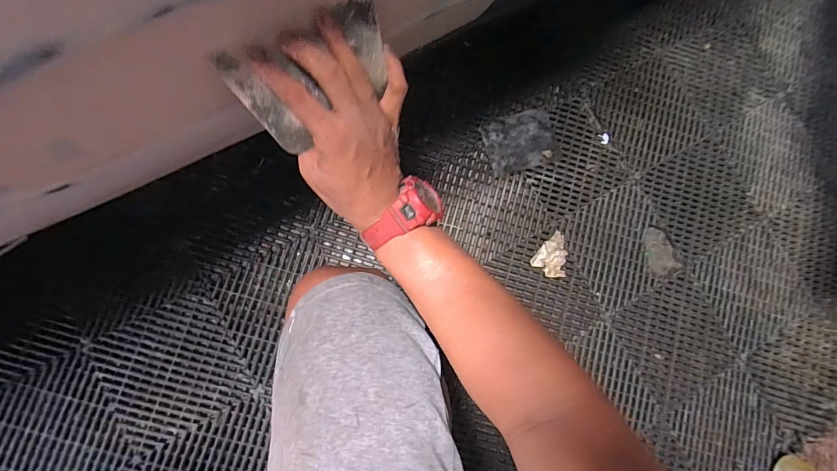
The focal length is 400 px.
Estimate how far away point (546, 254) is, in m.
0.737
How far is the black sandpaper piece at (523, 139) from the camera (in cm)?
78.7
